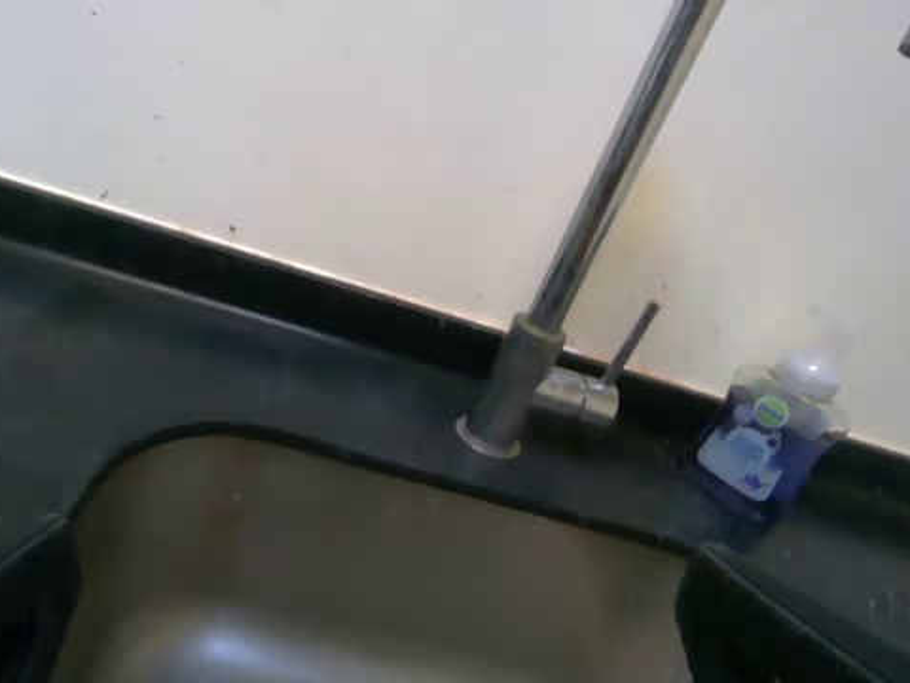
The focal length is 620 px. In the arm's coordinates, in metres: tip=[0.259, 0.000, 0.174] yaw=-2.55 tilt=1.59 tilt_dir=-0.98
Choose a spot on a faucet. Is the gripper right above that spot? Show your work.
Faucet: at (571, 247)
Where the gripper would land: below the picture
Offset right in the picture ≈ 0.113 m
Offset up in the picture ≈ 0.278 m
Picture right, in the arm's axes = (cos(yaw), sin(yaw)) = (cos(-2.55), sin(-2.55)) = (-0.830, -0.558)
Picture up, in the arm's axes = (-sin(yaw), cos(yaw)) = (0.558, -0.830)
Move = offset right × picture right + offset up × picture up = 0.113 × (-0.830, -0.558) + 0.278 × (0.558, -0.830) = (0.061, -0.294) m
New position = tip + move = (0.259, 0.000) + (0.061, -0.294) = (0.320, -0.294) m
Distance to move = √(0.061² + (-0.294)²) = 0.300 m
Lined up (within 0.02 m)? 0.300 ≥ 0.02, so no
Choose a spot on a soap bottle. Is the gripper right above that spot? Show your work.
Soap bottle: at (770, 435)
Where the gripper would land: below the picture
Offset right in the picture ≈ 0.300 m
Offset up in the picture ≈ 0.283 m
Picture right, in the arm's axes = (cos(yaw), sin(yaw)) = (cos(-2.55), sin(-2.55)) = (-0.830, -0.558)
Picture up, in the arm's axes = (-sin(yaw), cos(yaw)) = (0.558, -0.830)
Move = offset right × picture right + offset up × picture up = 0.300 × (-0.830, -0.558) + 0.283 × (0.558, -0.830) = (-0.091, -0.402) m
New position = tip + move = (0.259, 0.000) + (-0.091, -0.402) = (0.168, -0.402) m
Distance to move = √((-0.091)² + (-0.402)²) = 0.412 m
Lined up (within 0.02 m)? 0.412 ≥ 0.02, so no
